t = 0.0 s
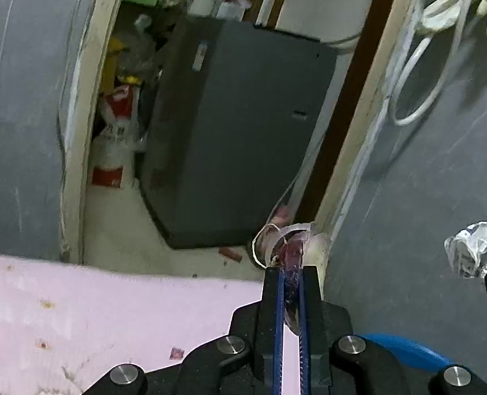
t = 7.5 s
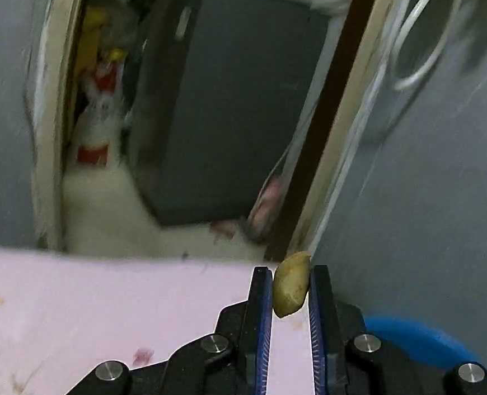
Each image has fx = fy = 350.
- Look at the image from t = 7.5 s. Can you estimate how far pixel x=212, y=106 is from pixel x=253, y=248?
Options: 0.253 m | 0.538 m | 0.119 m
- 0.538 m
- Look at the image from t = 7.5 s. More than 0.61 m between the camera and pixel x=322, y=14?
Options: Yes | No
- Yes
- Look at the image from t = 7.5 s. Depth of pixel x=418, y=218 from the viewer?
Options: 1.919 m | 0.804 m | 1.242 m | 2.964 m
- 0.804 m
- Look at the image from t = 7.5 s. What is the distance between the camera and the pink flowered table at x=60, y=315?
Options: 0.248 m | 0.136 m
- 0.248 m
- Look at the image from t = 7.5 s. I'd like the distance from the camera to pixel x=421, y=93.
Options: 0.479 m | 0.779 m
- 0.779 m
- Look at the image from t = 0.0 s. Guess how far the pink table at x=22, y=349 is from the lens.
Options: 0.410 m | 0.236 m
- 0.236 m
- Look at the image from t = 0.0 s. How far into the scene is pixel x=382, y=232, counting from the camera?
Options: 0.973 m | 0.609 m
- 0.973 m
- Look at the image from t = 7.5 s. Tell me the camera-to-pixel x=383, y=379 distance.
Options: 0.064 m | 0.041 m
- 0.064 m
